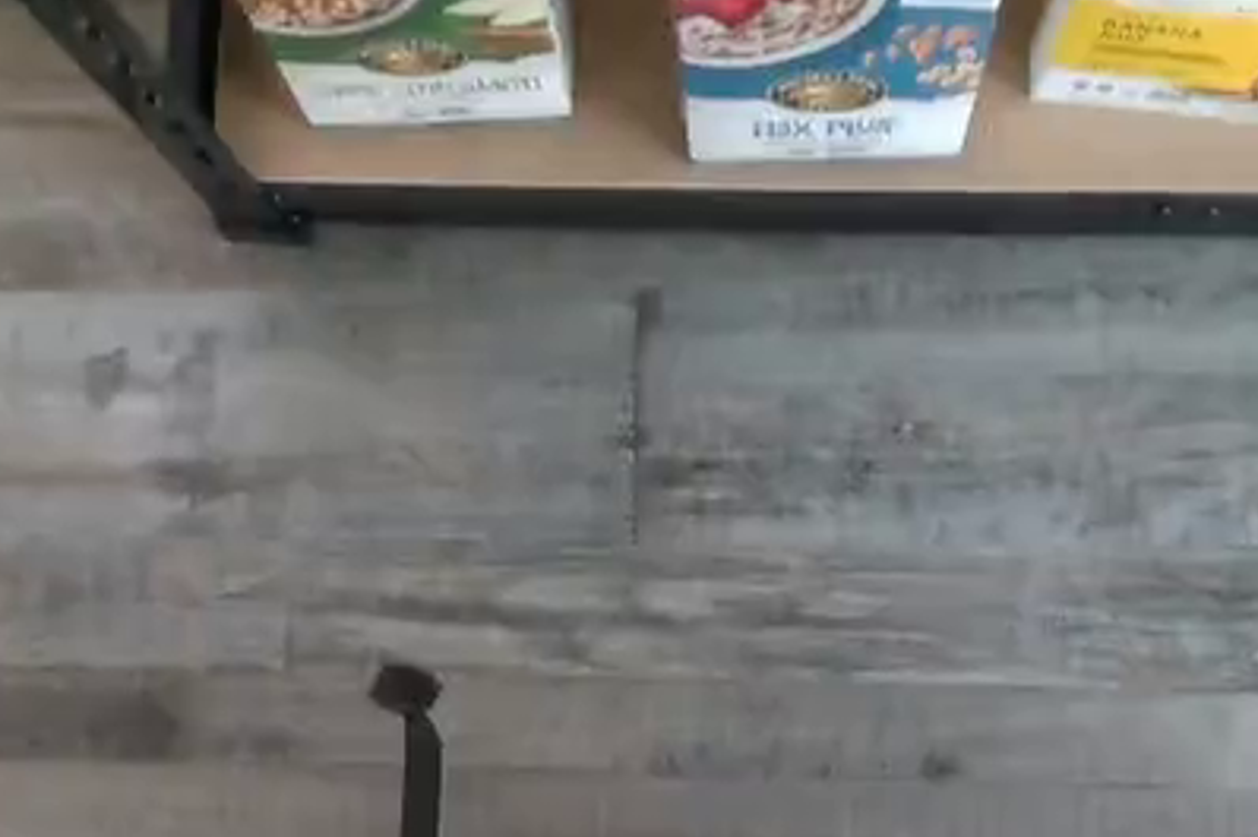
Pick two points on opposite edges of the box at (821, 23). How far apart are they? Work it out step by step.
Physical size: about 12.4 cm
Endpoints: (677, 23), (994, 23)
Apparent size = 994 - 677 = 317 px
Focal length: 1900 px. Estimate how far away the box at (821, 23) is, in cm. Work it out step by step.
Depth = focal length * physical size / apparent size = 1900 * 12.4 / 317 = 74.3 cm
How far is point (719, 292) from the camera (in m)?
0.977
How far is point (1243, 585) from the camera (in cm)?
94.0
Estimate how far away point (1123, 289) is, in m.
0.958
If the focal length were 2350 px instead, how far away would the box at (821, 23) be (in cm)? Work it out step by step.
Depth = focal length * physical size / apparent size = 2350 * 12.4 / 317 = 91.9 cm
